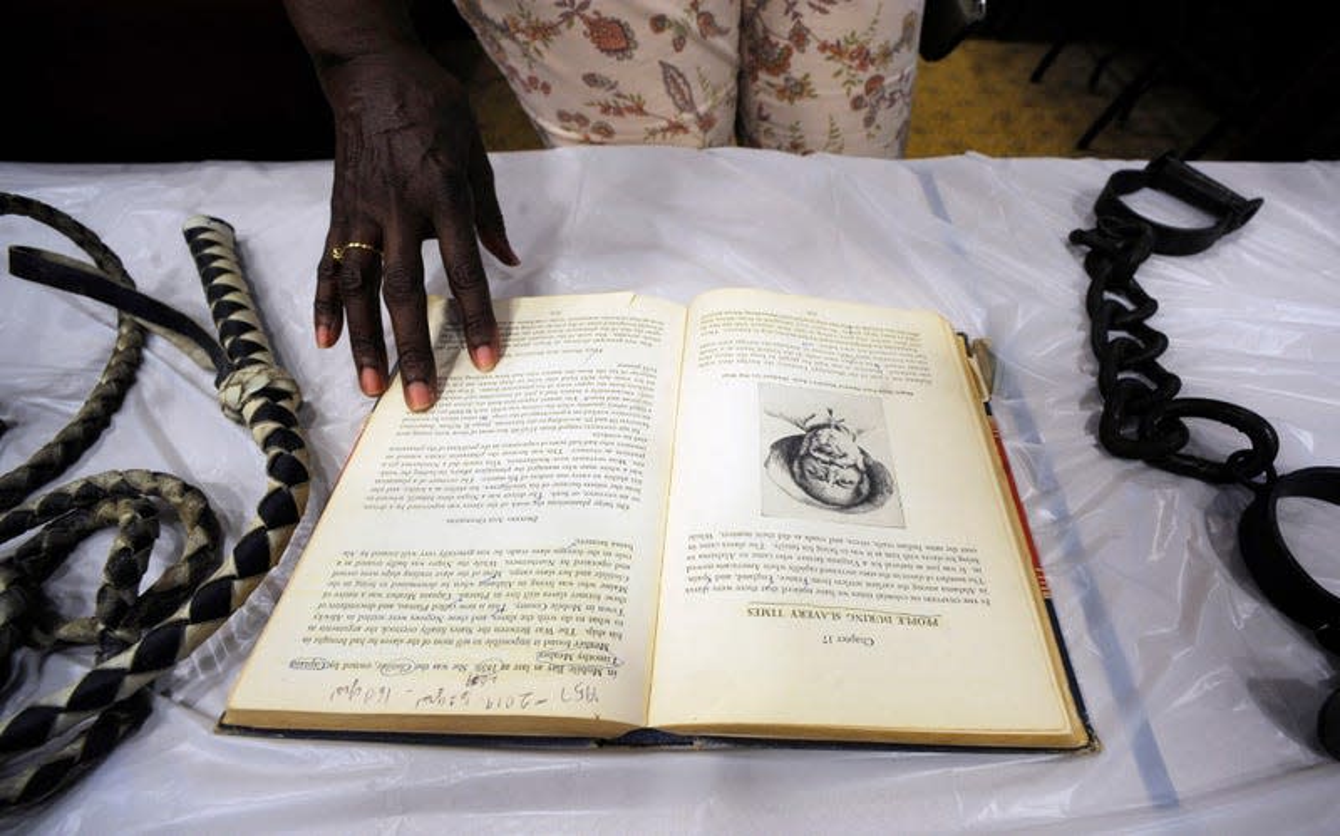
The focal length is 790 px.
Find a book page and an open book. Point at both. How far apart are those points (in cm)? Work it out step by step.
Book page: pixel (489, 538), depth ~ 31.6 cm
Open book: pixel (677, 545), depth ~ 31.3 cm
Offset across the image ~ 7.5 cm
Depth offset = 31.6 - 31.3 = 0.3 cm
Distance = sqrt(offset across the image**2 + depth offset**2) = sqrt(7.5**2 + 0.3**2) = 7.5 cm
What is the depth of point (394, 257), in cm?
36.1
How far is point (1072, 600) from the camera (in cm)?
32.1
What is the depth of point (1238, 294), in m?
0.432
